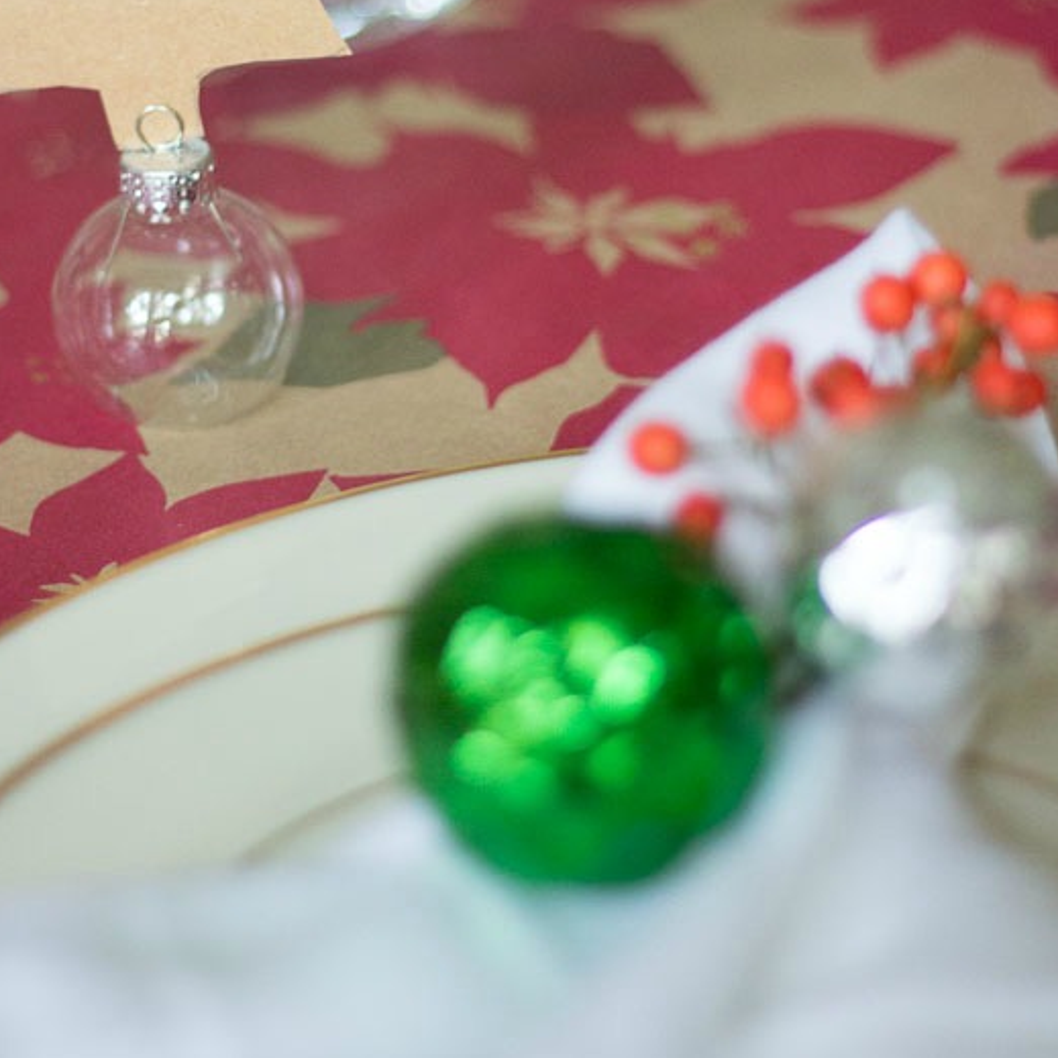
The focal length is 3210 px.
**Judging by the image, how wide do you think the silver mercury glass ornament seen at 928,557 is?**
Somewhere near 1.5 inches.

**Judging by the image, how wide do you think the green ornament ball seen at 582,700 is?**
Somewhere near 1.8 inches.

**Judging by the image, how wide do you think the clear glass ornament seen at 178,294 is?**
Somewhere near 1.5 inches.

